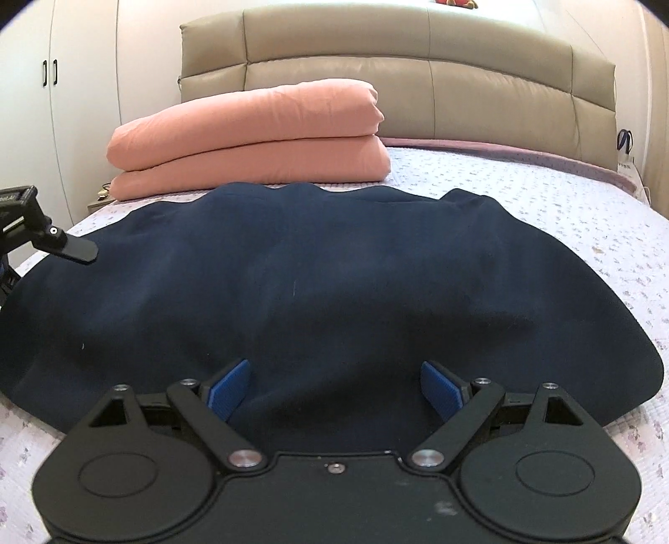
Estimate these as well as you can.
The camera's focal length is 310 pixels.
Q: For this photo, is the spot at pixel x=468, y=66 or the folded pink duvet at pixel x=251, y=138 closer to the camera?
A: folded pink duvet at pixel x=251, y=138
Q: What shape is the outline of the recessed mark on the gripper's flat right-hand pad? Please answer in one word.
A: Oval
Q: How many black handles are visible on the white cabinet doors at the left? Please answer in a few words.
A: Two black handles
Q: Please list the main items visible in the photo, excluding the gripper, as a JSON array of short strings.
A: ["bed", "padded headboard", "folded pink bedding", "dark navy cloth", "floral bed covering", "white cabinet"]
